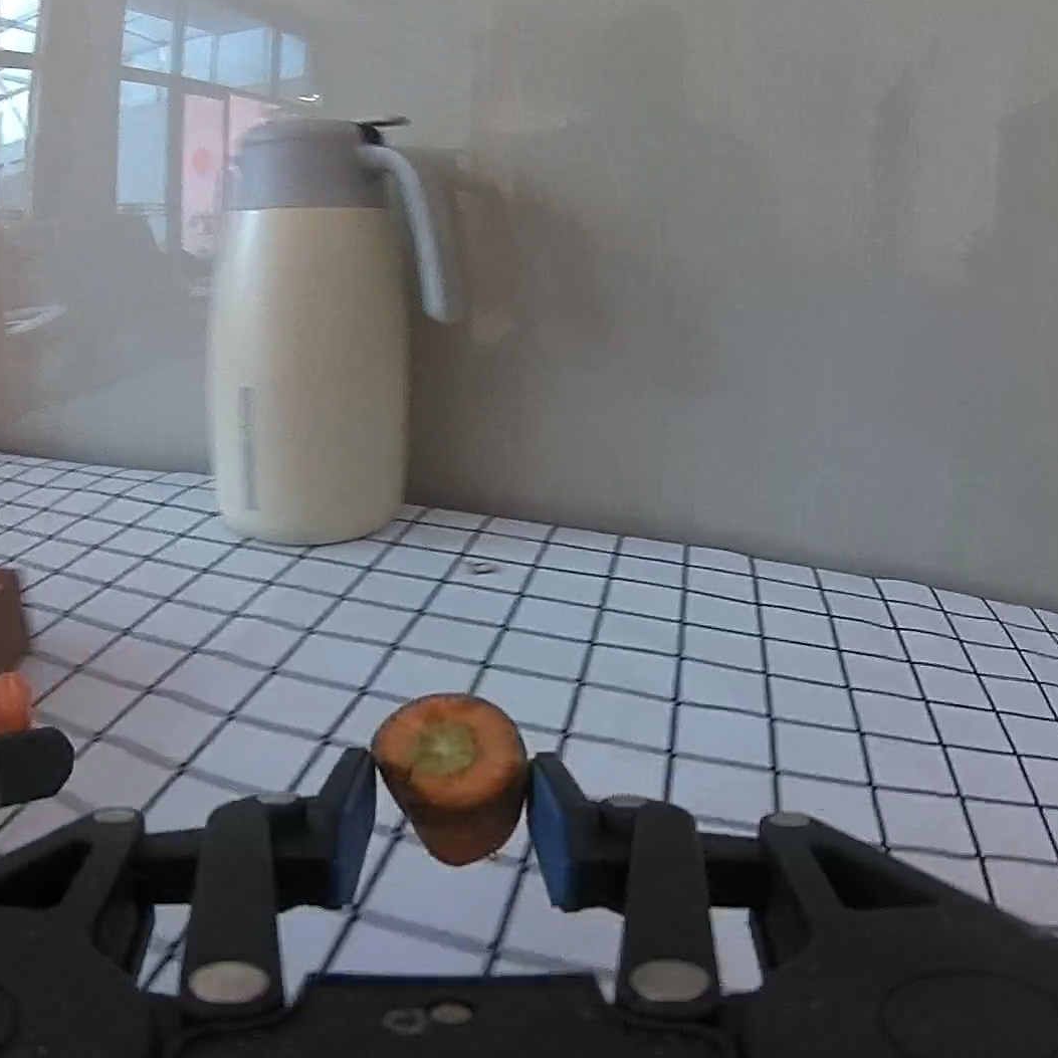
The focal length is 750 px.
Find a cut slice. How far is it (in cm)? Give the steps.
Location: (450, 754)
Endpoints: (416, 699), (505, 841)
Span in the image = √((505 − 416)² + (841 − 699)²) = 168 px
True span ≈ 3.3 cm
Depth = focal length × true span ÷ span in the image = 750 × 3.3 ÷ 168 = 14.7 cm
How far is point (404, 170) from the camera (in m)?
0.380
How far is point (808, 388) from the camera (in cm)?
44.8
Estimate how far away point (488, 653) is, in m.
0.375
